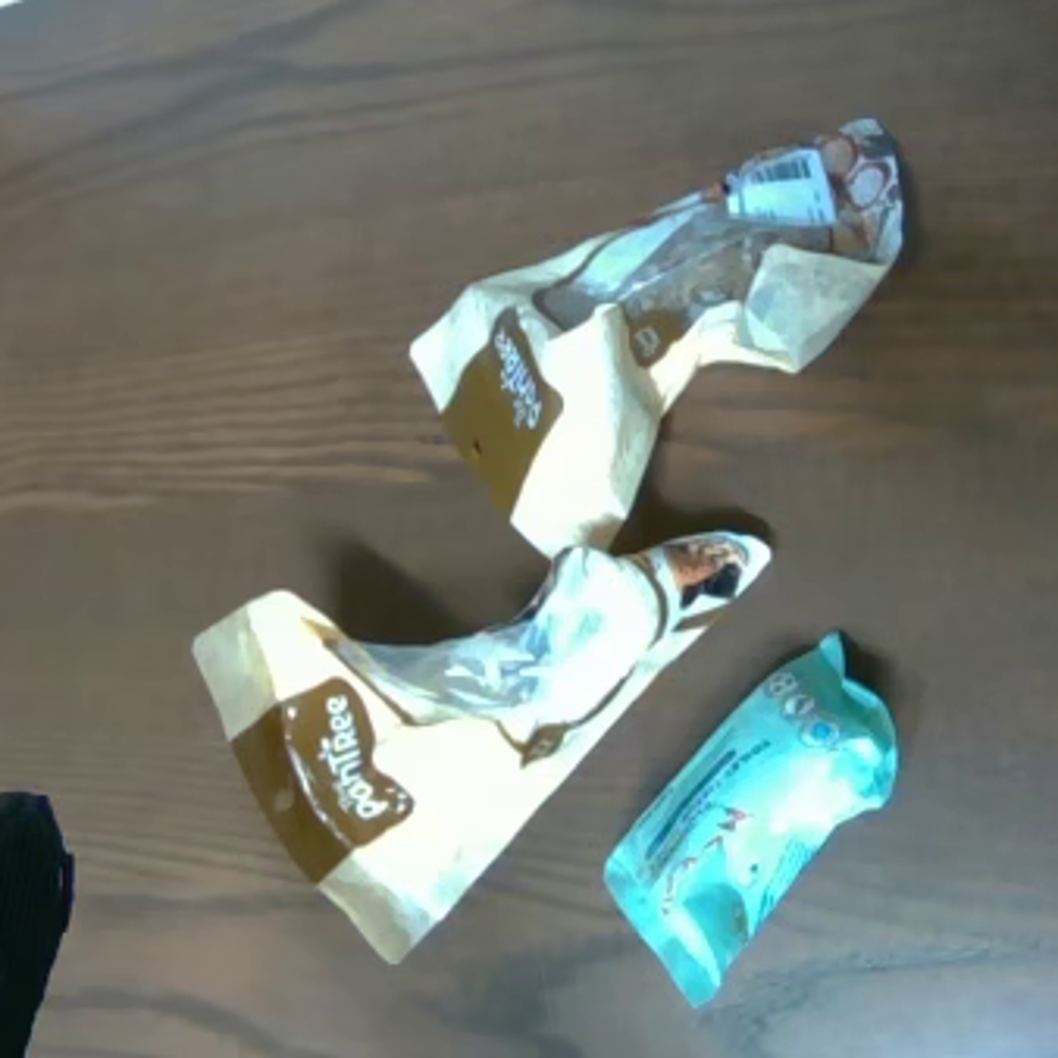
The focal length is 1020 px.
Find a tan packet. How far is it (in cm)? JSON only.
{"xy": [561, 355], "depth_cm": 38.9}
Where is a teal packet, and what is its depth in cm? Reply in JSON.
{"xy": [793, 771], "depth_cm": 33.0}
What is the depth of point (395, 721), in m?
0.396
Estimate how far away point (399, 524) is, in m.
0.465
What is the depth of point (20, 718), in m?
0.520
